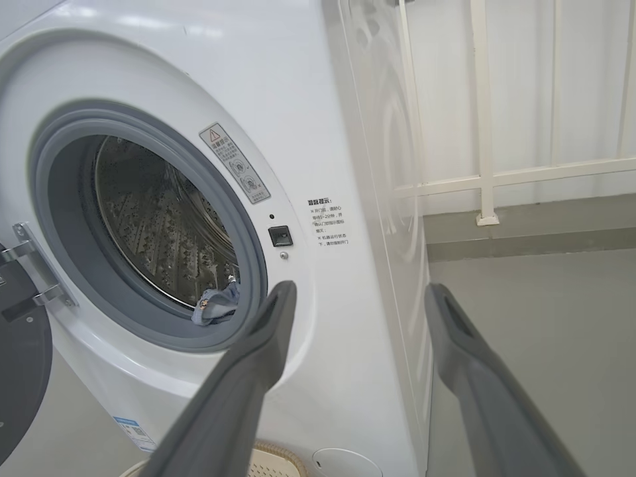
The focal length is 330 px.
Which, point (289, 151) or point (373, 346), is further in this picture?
point (373, 346)

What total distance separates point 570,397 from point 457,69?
810 millimetres

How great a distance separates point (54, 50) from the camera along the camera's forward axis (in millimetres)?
316

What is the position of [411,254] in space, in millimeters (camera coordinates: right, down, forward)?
(140, 25, 477)

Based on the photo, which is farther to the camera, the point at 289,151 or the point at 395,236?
the point at 395,236

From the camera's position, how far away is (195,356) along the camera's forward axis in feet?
1.59

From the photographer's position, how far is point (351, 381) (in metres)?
0.36

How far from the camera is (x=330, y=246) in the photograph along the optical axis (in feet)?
0.96

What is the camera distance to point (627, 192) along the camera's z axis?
2.923 ft

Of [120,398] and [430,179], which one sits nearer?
[120,398]

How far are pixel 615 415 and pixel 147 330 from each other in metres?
0.74

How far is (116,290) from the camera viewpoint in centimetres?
51.3

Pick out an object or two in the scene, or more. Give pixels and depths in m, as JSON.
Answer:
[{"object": "white railing", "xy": [556, 169], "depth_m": 0.855}]

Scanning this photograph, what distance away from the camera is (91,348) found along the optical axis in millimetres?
532

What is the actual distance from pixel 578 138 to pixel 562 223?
0.24 metres

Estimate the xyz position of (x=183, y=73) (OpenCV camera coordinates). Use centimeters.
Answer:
(-10.9, -13.4, 27.2)

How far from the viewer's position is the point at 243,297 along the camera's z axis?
38.7 centimetres

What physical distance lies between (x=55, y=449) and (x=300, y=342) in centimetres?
76.9
